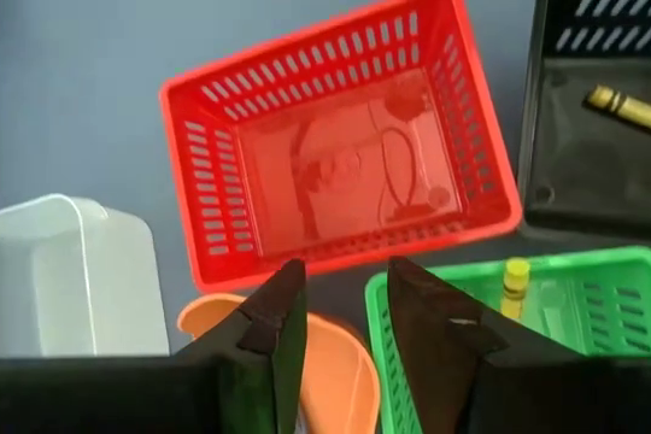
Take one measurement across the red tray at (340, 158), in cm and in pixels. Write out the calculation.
Actual size ≈ 15.0 cm
Edge pixels: (174, 176), (493, 106)
Size in the image = √((493 − 174)² + (176 − 106)²) = 327 px
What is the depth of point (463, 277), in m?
0.162
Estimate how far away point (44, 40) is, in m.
0.302
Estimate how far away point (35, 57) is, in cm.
30.4
